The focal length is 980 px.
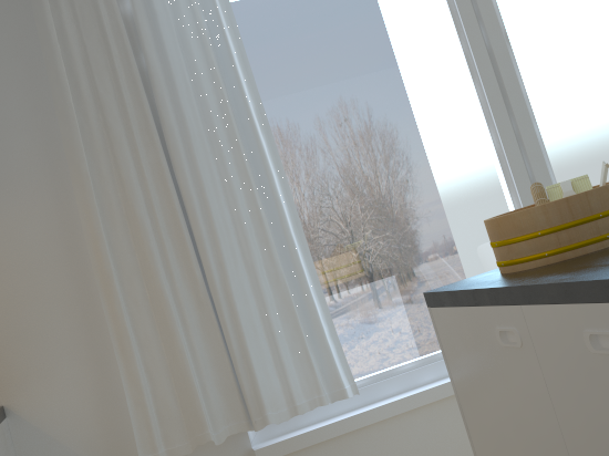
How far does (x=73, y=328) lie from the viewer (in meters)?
3.43

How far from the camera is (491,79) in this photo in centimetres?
388

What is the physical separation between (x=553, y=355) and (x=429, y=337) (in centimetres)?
183

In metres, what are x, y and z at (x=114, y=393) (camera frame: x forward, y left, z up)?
(3.44, 0.65, -0.57)

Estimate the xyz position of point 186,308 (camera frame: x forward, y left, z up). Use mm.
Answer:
(3424, 407, -274)

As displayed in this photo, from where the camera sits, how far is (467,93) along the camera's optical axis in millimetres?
3891

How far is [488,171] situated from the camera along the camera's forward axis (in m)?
3.88

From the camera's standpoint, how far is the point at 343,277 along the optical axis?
12.2 feet

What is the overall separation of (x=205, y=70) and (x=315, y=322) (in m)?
0.99

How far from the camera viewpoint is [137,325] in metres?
3.41

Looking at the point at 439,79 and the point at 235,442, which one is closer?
the point at 235,442

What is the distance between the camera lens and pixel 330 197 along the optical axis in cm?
374

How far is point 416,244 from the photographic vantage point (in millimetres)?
3795

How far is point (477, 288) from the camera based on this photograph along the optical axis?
224cm

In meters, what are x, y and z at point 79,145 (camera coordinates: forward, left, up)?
(3.41, 0.78, 0.29)

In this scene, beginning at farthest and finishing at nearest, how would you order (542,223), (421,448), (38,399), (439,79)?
1. (439,79)
2. (421,448)
3. (38,399)
4. (542,223)

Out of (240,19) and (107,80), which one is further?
(240,19)

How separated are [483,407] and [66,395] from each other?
159cm

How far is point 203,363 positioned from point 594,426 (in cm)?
179

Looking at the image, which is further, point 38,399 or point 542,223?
point 38,399

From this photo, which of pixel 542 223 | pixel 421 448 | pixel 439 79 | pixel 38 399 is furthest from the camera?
pixel 439 79

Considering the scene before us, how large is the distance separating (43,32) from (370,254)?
57.1 inches

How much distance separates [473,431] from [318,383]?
0.98 meters
